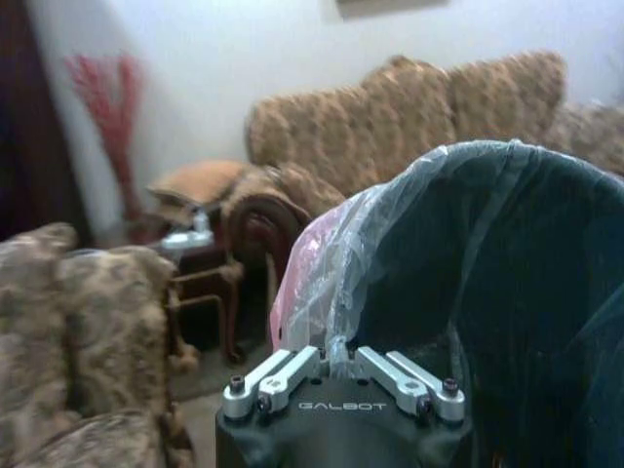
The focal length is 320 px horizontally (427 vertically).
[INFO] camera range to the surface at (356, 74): 6.9 feet
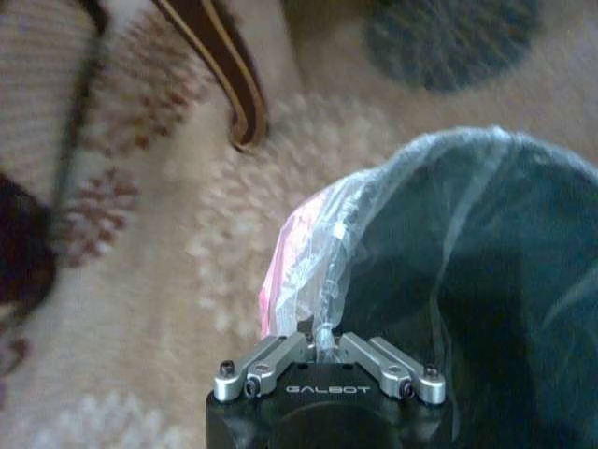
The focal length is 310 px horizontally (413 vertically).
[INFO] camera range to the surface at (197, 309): 1.8 feet
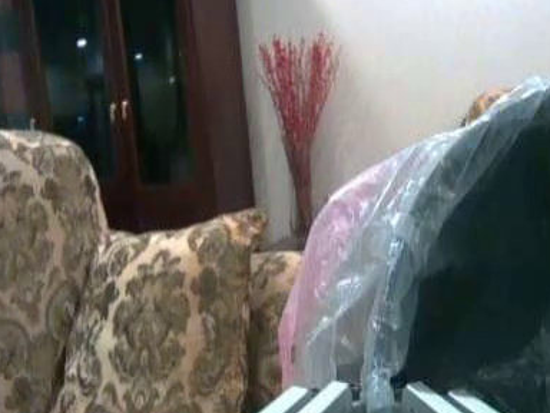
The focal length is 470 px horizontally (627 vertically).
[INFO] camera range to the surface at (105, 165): 8.1 feet
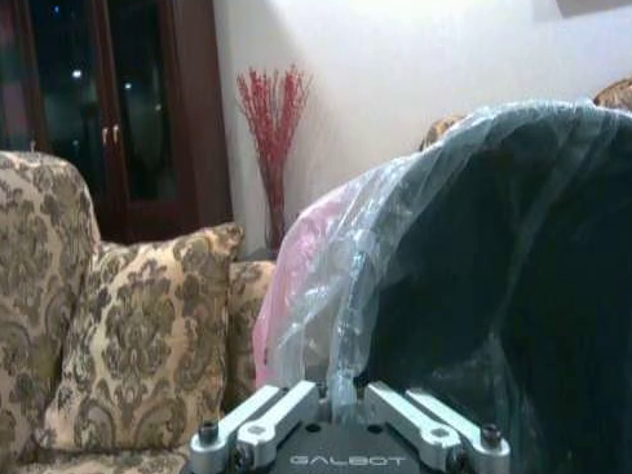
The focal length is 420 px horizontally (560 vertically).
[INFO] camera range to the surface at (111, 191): 7.5 feet
